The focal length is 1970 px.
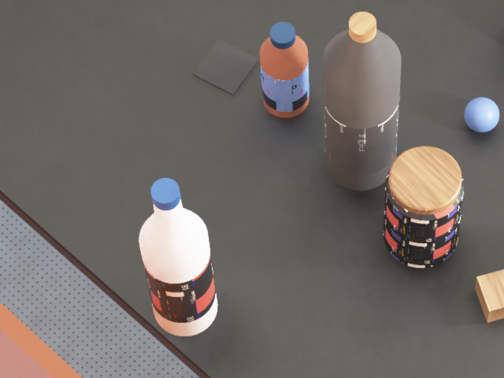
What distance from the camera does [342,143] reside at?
7.510ft

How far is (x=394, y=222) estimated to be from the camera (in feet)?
7.39

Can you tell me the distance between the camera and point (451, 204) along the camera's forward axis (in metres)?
2.21

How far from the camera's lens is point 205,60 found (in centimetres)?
247.2

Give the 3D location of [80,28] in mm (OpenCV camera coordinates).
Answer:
(-218, -204, 2505)

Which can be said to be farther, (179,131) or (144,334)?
(144,334)

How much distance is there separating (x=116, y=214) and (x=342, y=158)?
0.28m

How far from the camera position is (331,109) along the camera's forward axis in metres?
2.24

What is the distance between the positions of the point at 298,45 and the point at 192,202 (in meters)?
0.23

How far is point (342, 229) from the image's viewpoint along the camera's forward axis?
2360 millimetres

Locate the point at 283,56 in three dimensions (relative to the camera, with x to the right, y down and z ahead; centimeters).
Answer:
(3.8, -15.7, 232.4)

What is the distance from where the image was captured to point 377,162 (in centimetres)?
232.7

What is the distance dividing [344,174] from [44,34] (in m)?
0.44

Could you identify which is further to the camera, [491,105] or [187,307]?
[491,105]

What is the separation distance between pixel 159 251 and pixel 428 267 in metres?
0.37

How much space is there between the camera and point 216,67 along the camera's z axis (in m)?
2.47

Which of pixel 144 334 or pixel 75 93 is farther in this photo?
pixel 144 334
